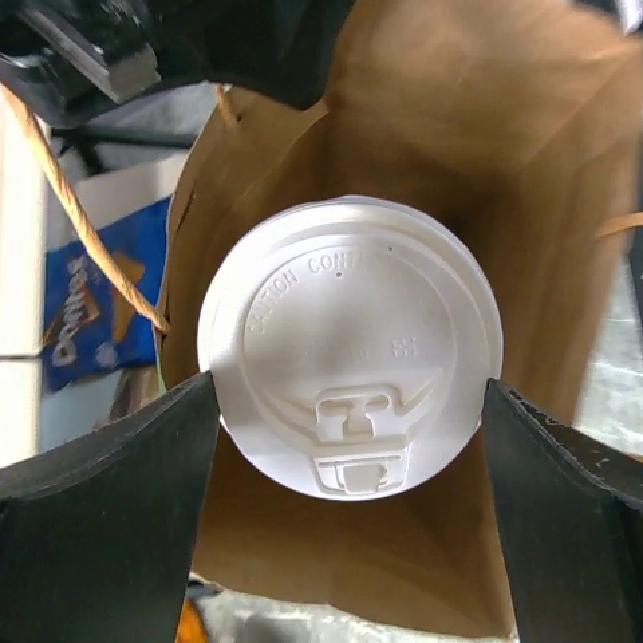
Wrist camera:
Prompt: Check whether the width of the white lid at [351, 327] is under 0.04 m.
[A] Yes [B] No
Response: B

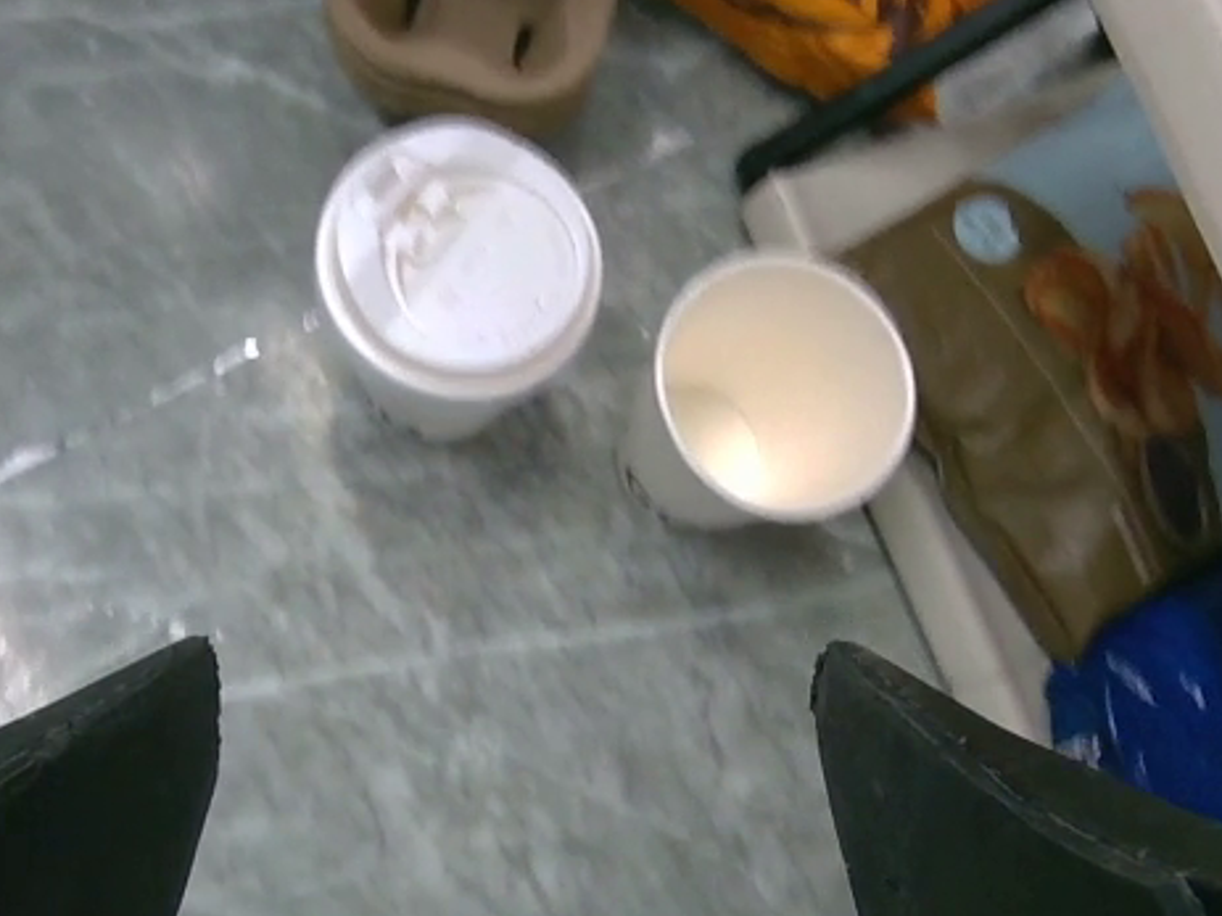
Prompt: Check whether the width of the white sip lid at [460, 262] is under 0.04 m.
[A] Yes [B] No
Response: B

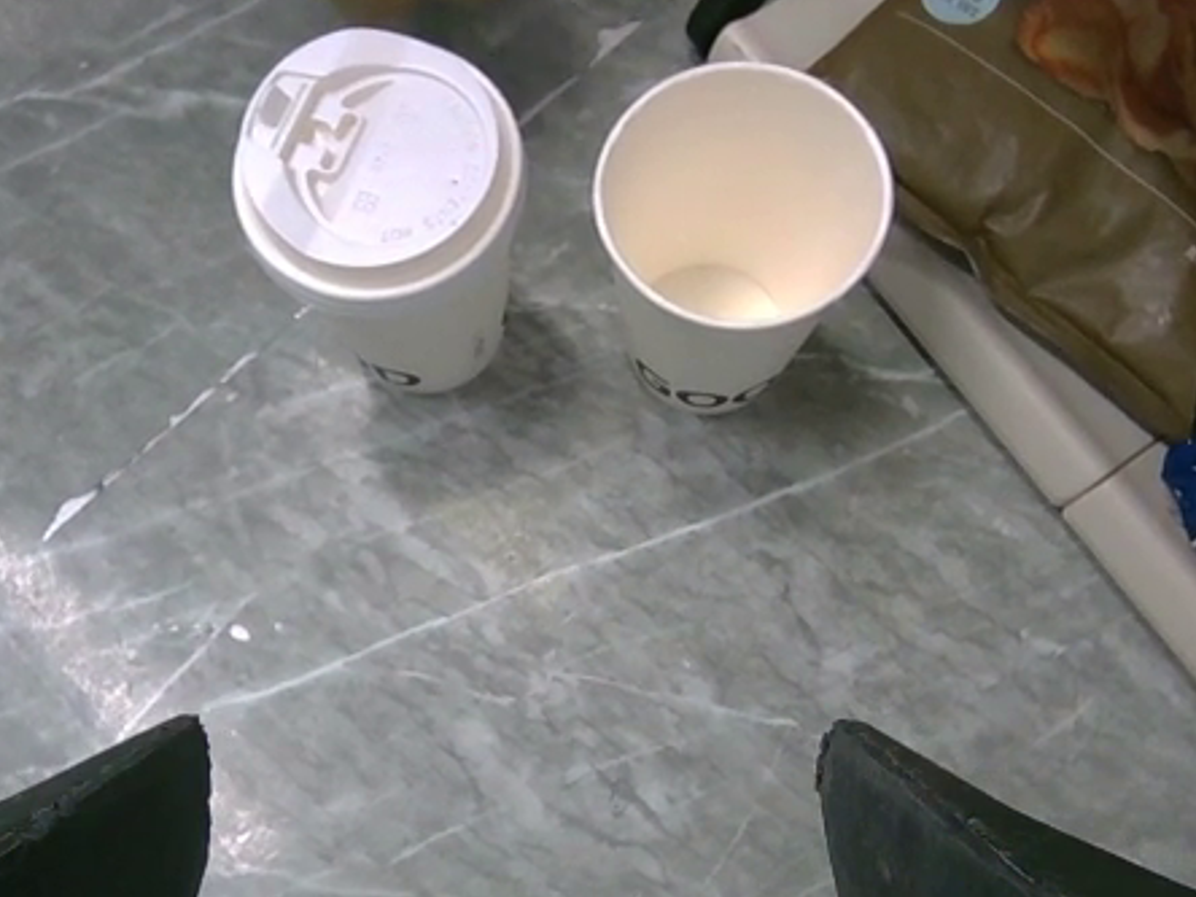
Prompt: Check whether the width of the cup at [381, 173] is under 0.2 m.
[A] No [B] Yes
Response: B

